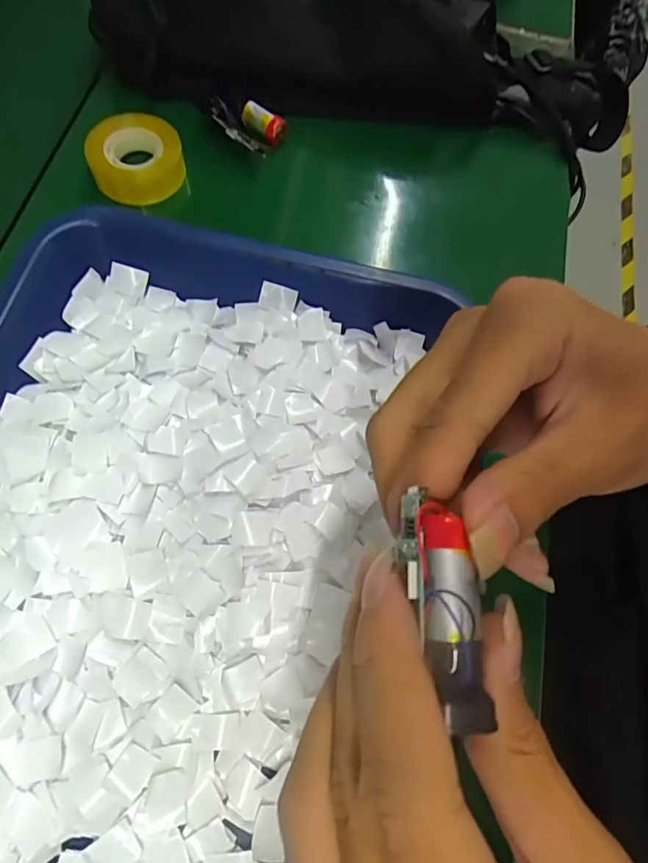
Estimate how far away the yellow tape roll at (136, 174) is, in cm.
31.7
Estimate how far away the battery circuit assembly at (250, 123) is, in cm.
33.9
